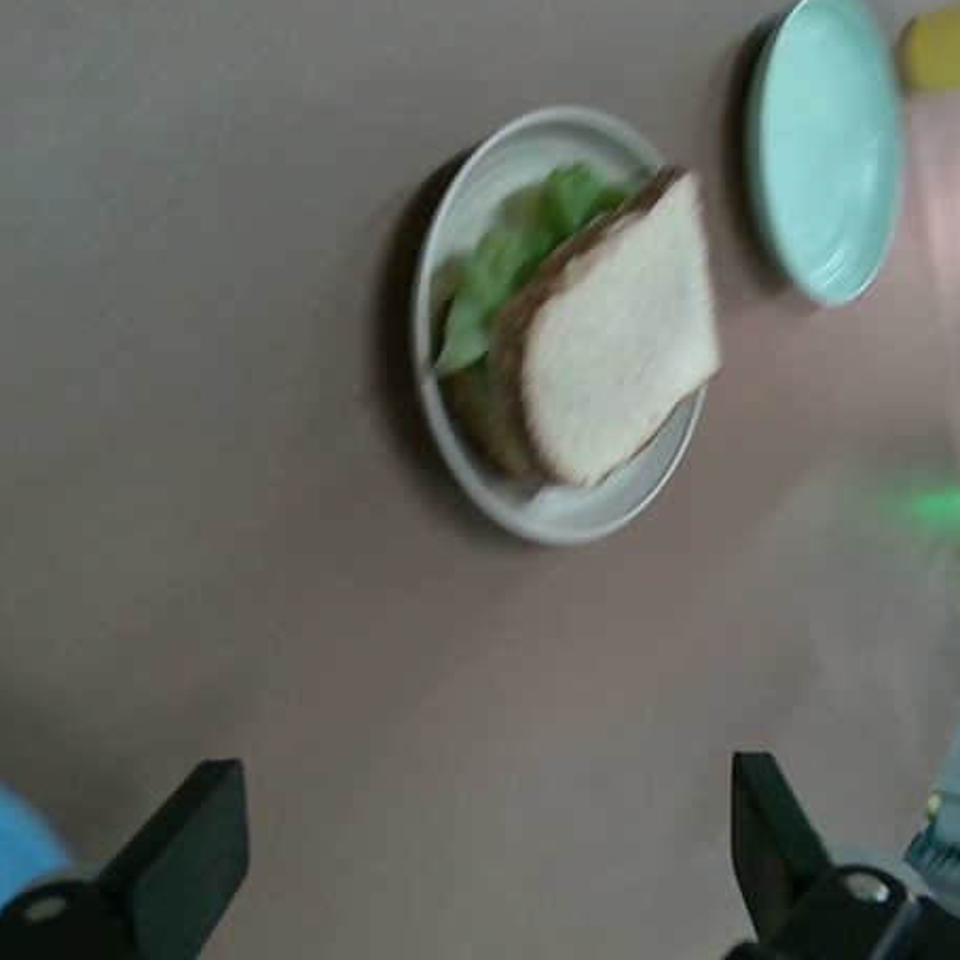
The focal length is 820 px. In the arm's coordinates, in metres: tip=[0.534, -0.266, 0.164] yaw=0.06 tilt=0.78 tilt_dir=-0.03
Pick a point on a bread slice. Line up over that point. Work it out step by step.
Bread slice: pixel (607, 341)
Going straight down, the gripper lands at: (168, 590)
Error right in the image ≈ 0.168 m
Error up in the image ≈ 0.083 m
Image right, in the arm's axes = (cos(yaw), sin(yaw)) = (cos(0.06), sin(0.06)) = (0.998, 0.060)
Image up, in the arm's axes = (-sin(yaw), cos(yaw)) = (-0.060, 0.998)
Move = error right × image right + error up × image up = 0.168 × (0.998, 0.060) + 0.083 × (-0.060, 0.998) = (0.163, 0.093) m
New position = tip + move = (0.534, -0.266) + (0.163, 0.093) = (0.697, -0.173) m
Length of the move = √(0.163² + 0.093²) = 0.188 m
Lined up already (within 0.02 m)? 0.188 ≥ 0.02, so no
